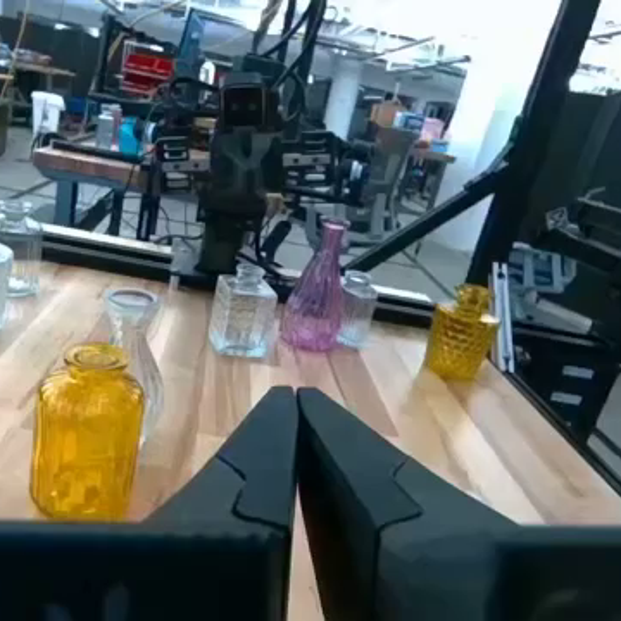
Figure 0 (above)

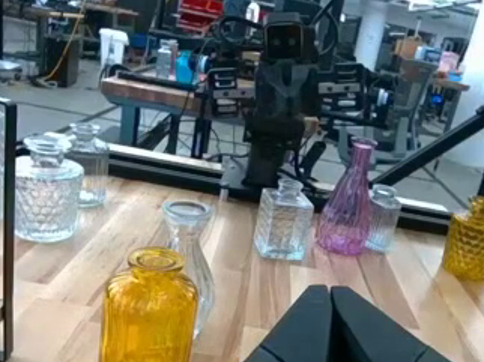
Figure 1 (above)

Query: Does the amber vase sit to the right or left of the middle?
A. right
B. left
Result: B
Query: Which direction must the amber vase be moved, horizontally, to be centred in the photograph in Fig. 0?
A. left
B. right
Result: B
